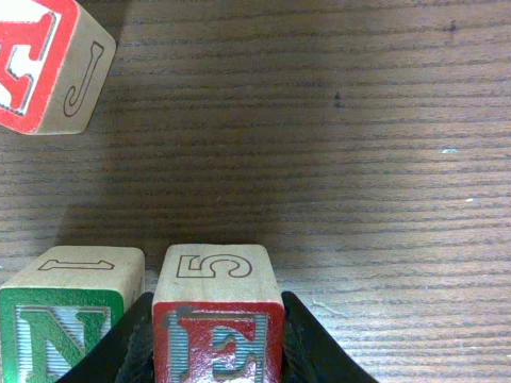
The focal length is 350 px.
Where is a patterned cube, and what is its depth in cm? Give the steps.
Pixel: (219, 307)
Opposite edges: (153, 313), (283, 313)
Size in pixels = 283 − 153 = 130 px
Actual size ≈ 2.8 cm
Distance = focal length × actual size / size in pixels = 350 × 2.8 / 130 = 7.5 cm
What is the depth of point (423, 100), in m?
0.10
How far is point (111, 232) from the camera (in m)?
0.11
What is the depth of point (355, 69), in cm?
10.1
